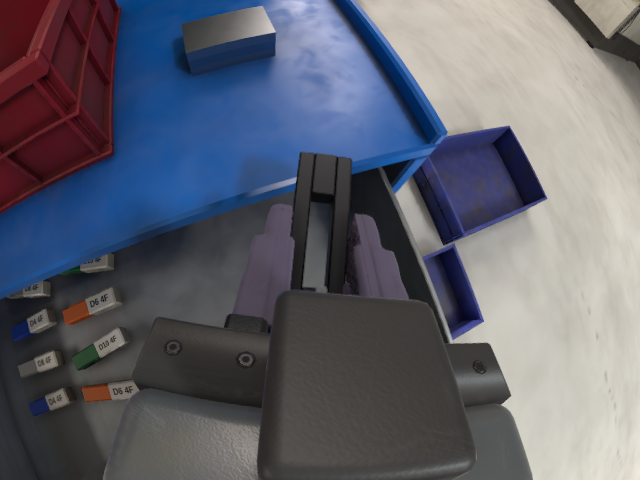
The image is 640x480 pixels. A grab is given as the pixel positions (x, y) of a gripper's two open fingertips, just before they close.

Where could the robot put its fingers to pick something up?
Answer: [[32, 311], [39, 341]]

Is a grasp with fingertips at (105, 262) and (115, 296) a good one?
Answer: No

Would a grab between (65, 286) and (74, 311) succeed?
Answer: No

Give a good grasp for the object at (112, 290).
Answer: [[89, 291], [98, 323]]

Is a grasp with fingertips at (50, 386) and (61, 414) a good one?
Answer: Yes

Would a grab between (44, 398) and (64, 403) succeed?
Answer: No

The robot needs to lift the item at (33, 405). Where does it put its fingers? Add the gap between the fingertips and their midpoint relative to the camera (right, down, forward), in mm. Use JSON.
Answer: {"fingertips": [[48, 386], [60, 415]], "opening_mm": 43, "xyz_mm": [-364, 220, 264]}

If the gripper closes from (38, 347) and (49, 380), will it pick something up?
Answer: Yes

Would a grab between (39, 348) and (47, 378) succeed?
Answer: Yes

